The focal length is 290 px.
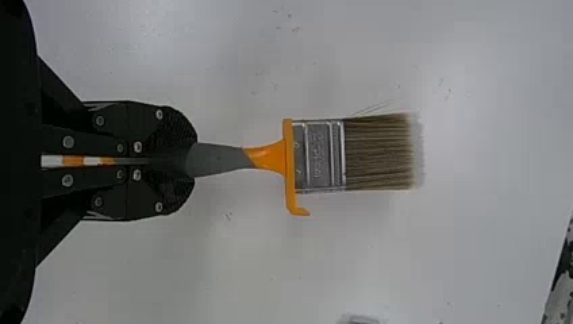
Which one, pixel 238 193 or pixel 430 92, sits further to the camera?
pixel 430 92

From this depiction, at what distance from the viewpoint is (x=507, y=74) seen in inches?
12.18

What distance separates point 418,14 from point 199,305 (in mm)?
336

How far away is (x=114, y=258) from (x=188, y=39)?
18.6 centimetres

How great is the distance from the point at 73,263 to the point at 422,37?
0.364 meters

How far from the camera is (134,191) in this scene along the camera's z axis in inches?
5.53

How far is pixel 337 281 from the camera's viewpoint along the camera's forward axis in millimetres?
277

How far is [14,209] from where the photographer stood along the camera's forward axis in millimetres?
79

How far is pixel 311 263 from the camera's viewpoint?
0.270 metres

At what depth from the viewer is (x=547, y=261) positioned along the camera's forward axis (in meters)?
0.335

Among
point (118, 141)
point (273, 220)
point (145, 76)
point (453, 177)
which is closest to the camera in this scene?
point (118, 141)

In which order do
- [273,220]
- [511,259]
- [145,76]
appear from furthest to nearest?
[511,259]
[273,220]
[145,76]

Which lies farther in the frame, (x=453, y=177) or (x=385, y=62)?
(x=453, y=177)

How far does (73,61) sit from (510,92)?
1.349ft

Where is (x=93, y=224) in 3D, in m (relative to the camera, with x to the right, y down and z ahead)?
(-0.151, 0.050, 0.228)

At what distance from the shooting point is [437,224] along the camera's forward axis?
0.299 meters

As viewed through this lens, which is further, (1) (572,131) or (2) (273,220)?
(1) (572,131)

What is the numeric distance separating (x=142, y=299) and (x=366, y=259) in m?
0.202

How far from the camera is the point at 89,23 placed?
0.721 feet

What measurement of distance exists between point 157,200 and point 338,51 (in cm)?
20.1

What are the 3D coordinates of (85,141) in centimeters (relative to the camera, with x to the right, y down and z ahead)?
(-8.0, -0.8, 11.5)

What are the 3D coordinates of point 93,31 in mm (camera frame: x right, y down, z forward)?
(-146, -98, 221)

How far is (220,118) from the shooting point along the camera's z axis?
24.5 centimetres
